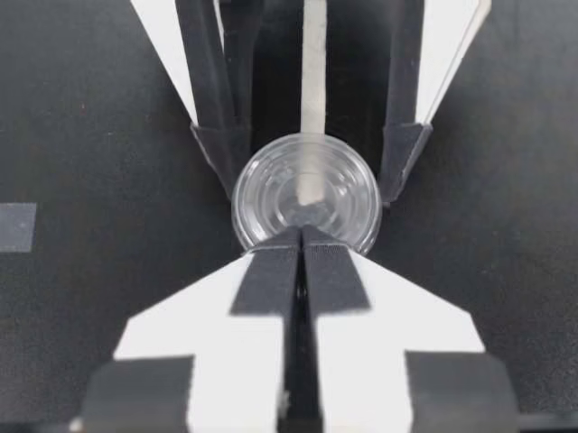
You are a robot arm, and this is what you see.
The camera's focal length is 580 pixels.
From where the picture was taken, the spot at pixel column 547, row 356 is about 186 millimetres away.
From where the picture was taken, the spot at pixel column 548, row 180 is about 206 millimetres away.
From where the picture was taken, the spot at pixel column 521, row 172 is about 207 millimetres away.
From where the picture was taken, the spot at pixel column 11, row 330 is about 189 millimetres away.
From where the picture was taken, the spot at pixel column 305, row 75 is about 218 millimetres away.
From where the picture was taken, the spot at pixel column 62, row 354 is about 186 millimetres away.
